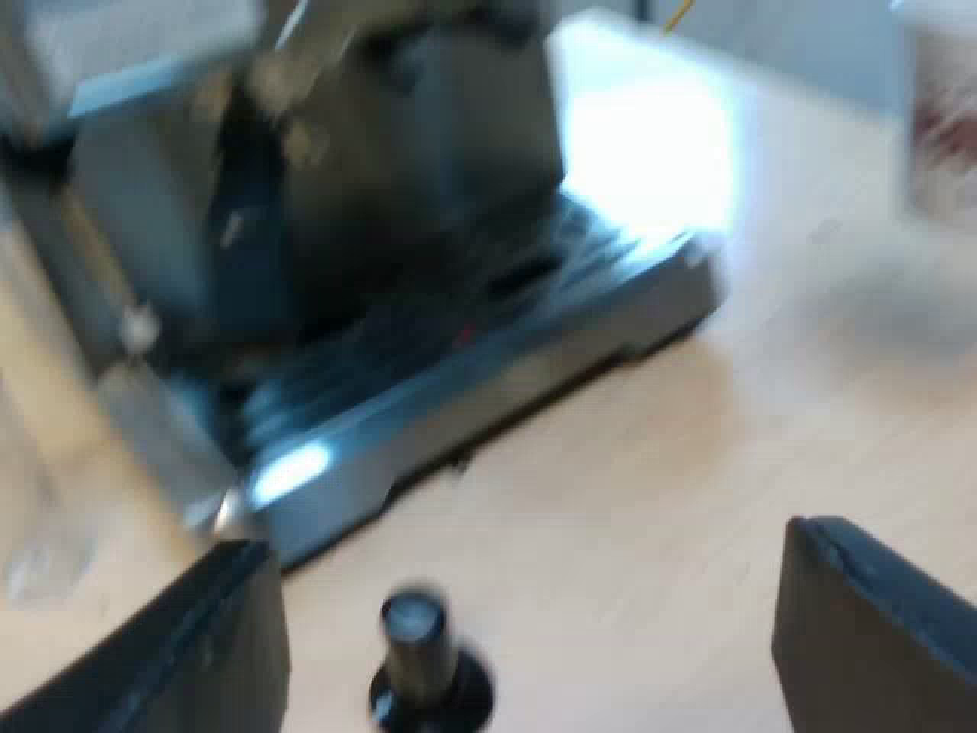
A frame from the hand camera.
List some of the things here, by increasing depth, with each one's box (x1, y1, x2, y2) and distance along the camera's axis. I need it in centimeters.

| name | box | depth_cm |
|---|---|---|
| black coffee tamper | [369, 588, 493, 733] | 33.7 |
| white red cup | [893, 0, 977, 234] | 37.1 |
| clear glass cup | [0, 377, 95, 605] | 40.3 |
| silver espresso machine | [0, 0, 717, 565] | 48.8 |

